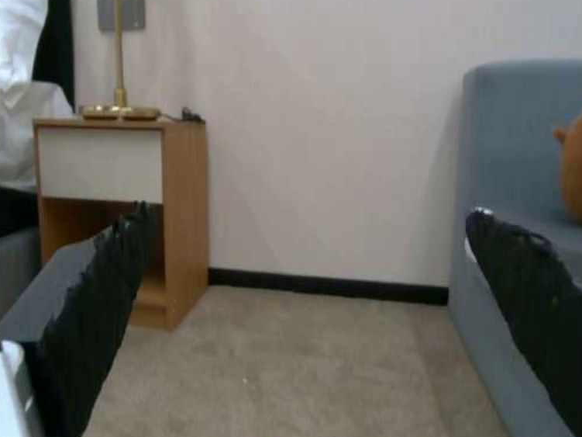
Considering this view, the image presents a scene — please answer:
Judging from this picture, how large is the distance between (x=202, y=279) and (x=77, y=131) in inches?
19.93

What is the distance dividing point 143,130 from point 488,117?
3.038ft

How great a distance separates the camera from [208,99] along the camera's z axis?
1.290 metres

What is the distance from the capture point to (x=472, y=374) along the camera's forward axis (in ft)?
3.041

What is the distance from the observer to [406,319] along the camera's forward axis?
1.176 metres

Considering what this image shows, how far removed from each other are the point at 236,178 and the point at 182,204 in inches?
9.97

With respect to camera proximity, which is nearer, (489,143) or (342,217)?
(489,143)

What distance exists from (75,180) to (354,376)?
83.4cm

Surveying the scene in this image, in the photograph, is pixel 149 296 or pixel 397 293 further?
pixel 397 293

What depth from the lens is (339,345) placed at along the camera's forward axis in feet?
3.369

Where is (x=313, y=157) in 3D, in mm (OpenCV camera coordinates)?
(74, -153, 1267)

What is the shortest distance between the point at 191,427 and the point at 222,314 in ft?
1.388

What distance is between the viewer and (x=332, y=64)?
1226mm

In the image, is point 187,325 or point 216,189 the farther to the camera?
point 216,189

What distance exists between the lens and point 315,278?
1308 millimetres

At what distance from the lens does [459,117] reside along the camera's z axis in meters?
1.191

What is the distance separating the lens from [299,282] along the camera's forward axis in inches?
51.84

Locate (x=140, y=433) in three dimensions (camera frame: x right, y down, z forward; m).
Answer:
(-0.290, 0.311, 0.716)

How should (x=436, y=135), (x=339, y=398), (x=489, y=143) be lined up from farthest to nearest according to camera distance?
(x=436, y=135) > (x=489, y=143) > (x=339, y=398)

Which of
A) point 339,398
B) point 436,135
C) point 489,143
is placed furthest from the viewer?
point 436,135

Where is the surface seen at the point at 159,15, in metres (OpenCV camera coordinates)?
(-0.453, -0.523, 1.280)

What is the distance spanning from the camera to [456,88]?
118.3cm

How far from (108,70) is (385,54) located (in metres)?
0.947
